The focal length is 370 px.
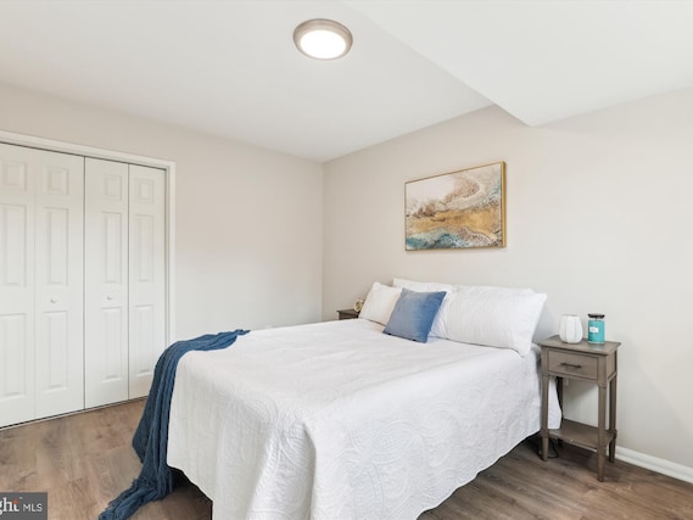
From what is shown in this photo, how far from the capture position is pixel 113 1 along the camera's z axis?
5.88 feet

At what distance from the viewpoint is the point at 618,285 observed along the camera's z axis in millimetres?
2259

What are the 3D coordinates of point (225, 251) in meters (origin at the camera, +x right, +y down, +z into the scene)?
(-1.22, -0.09, 3.75)

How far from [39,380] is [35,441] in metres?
0.52

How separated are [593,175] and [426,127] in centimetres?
147

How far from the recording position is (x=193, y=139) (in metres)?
3.53

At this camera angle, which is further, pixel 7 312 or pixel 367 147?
pixel 367 147

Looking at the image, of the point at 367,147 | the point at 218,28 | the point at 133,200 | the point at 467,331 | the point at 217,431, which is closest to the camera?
the point at 217,431

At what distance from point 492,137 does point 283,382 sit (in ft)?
7.93

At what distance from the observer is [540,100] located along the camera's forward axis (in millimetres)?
2206

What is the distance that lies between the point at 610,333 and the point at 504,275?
760 millimetres

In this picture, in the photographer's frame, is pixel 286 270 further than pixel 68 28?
Yes

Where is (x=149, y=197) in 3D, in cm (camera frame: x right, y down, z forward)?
(-178, -56, 336)

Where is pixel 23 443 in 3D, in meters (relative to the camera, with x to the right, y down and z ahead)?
(-2.15, 1.23, 2.49)

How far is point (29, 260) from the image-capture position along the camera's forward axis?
9.24 feet

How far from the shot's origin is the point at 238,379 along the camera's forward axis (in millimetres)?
1633

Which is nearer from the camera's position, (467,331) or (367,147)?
(467,331)

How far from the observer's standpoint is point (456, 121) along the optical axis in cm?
310

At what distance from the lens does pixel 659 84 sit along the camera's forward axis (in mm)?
2014

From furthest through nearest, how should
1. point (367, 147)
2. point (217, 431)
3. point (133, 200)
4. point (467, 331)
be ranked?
point (367, 147)
point (133, 200)
point (467, 331)
point (217, 431)

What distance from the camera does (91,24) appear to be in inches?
77.8

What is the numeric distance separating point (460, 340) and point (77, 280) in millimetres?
3021

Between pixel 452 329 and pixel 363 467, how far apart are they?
1369 mm
